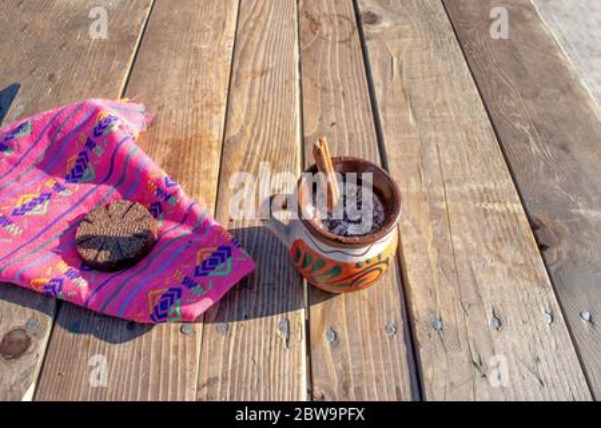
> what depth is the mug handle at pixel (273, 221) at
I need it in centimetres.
66 centimetres or so.
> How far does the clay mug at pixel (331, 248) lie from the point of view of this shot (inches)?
Roughly 24 inches.
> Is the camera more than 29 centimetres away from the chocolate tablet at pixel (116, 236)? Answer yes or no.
yes
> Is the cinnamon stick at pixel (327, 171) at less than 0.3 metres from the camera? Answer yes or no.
no
